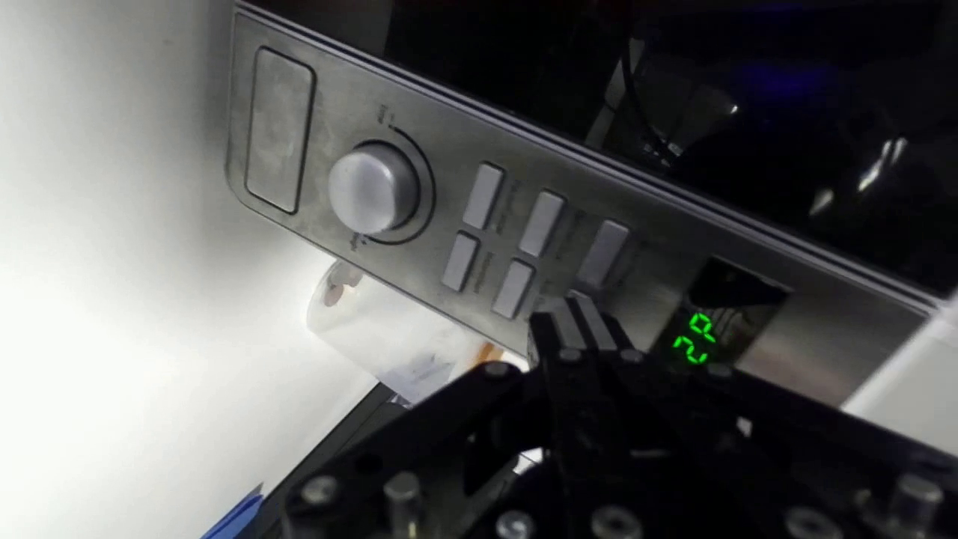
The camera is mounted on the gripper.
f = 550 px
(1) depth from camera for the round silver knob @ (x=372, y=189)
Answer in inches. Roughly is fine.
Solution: Maybe 8 inches.
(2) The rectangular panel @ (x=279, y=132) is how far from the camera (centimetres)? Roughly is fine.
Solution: I'd say 22 centimetres.
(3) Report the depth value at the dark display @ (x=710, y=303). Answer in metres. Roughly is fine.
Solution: Somewhere near 0.17 metres.
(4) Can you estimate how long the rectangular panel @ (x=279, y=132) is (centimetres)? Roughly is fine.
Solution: It measures roughly 6 centimetres.
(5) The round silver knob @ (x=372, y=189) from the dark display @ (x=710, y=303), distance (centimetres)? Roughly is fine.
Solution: About 12 centimetres.
